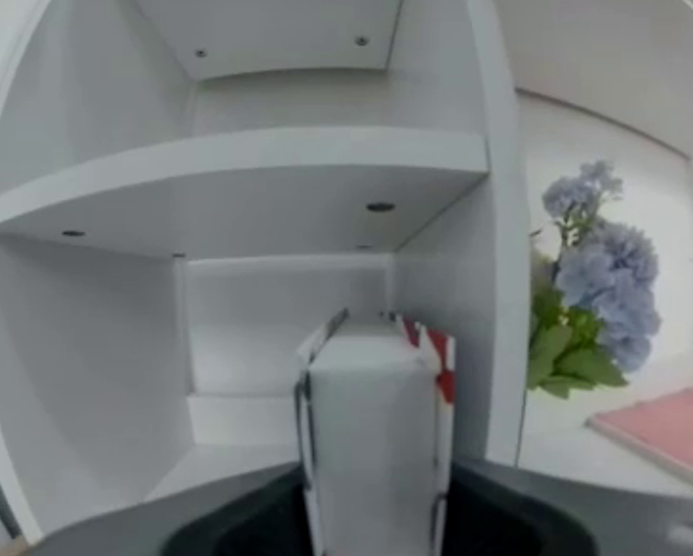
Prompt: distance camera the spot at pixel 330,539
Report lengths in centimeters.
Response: 7.2 centimeters

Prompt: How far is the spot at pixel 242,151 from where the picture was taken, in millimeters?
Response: 106 millimeters

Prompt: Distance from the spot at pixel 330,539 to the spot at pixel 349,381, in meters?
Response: 0.058 meters

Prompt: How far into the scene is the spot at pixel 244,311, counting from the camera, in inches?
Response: 13.3 inches

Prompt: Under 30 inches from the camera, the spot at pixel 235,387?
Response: yes

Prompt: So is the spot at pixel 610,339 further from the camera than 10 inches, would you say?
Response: no

